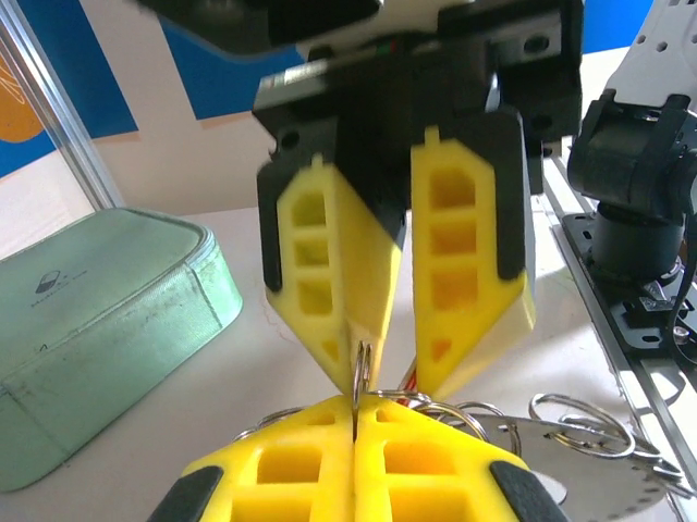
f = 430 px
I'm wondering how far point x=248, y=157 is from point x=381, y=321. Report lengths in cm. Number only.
63.8

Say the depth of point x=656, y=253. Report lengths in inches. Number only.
13.0

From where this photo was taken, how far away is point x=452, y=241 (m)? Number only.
0.102

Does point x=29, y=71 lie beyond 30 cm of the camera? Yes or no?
Yes.

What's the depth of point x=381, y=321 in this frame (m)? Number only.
0.133

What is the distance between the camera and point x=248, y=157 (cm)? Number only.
71.5

